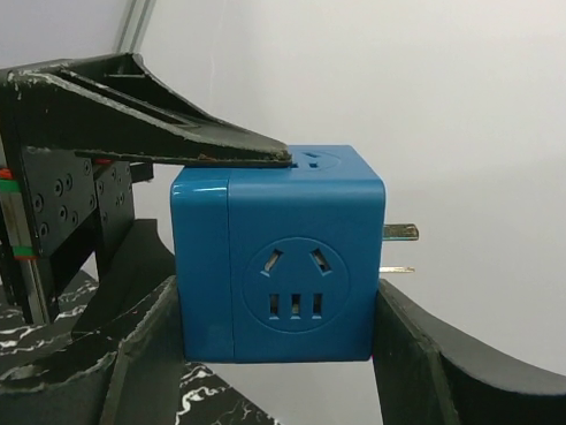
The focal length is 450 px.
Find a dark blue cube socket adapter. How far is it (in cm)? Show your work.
Location: (277, 245)
Opposite edges: (176, 254), (380, 254)
Size in pixels = 380 - 176 = 204 px
True size ~ 5.7 cm
Distance from the camera = focal length * true size / size in pixels = 450 * 5.7 / 204 = 12.6 cm
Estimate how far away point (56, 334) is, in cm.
71.1
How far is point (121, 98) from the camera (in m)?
0.148
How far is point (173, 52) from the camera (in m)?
0.760
